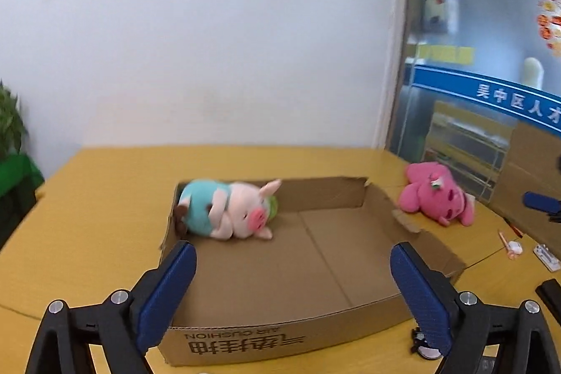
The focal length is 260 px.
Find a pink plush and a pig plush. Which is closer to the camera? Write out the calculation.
Pink plush: at (432, 192), depth ≈ 60.0 cm
Pig plush: at (214, 209), depth ≈ 41.4 cm
Compare the depths: 41.4 < 60.0
Answer: pig plush
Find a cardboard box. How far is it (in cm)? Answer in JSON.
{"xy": [314, 287], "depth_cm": 37.6}
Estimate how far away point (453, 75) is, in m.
0.87
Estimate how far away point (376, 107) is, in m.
1.17
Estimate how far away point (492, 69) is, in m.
0.68
